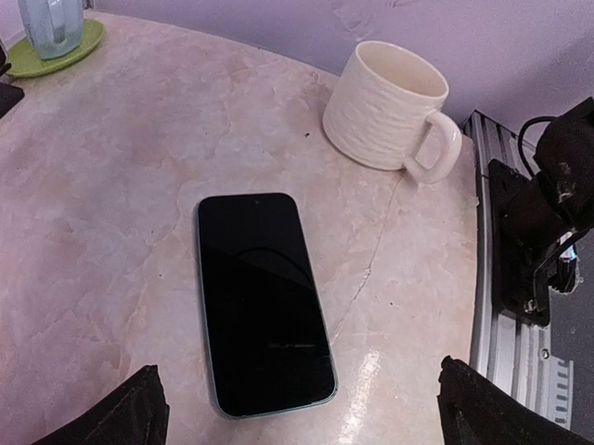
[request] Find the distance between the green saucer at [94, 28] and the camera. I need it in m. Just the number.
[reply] 0.322
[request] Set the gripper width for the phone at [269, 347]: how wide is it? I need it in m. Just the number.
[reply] 0.071
